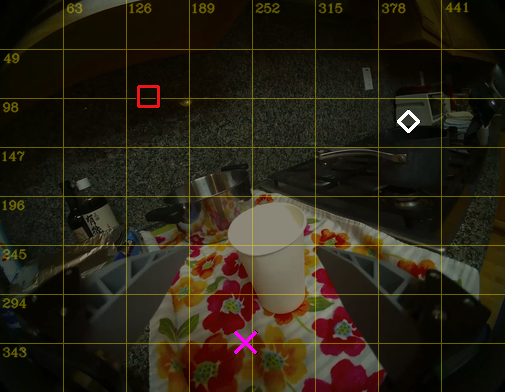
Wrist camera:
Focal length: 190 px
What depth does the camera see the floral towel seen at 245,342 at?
~0.186m
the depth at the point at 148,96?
~0.491m
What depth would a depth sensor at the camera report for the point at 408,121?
~0.959m
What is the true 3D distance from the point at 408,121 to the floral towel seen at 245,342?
~1.321m
